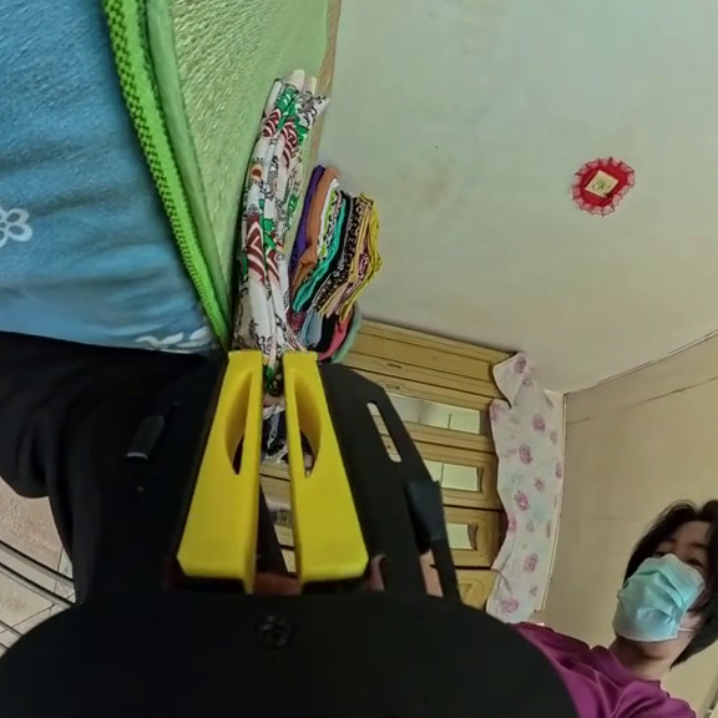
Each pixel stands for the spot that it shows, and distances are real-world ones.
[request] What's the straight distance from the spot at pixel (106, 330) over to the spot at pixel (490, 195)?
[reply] 2020 mm
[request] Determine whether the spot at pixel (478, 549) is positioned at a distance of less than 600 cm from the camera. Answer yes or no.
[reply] yes
